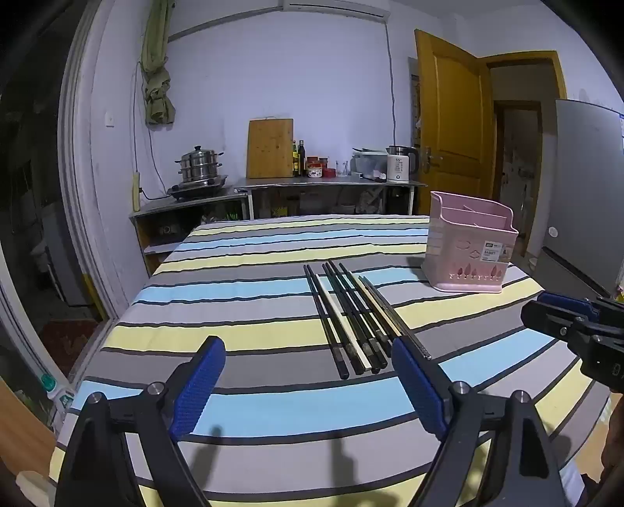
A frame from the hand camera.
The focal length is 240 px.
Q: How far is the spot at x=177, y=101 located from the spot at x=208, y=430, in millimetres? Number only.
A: 1934
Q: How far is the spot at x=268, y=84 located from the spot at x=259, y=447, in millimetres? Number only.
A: 1882
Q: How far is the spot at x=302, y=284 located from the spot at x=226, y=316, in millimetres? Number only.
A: 124
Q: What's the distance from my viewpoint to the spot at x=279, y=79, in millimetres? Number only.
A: 1290
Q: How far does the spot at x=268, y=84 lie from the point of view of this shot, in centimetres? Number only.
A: 129.9
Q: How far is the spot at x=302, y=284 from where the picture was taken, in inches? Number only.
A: 14.2
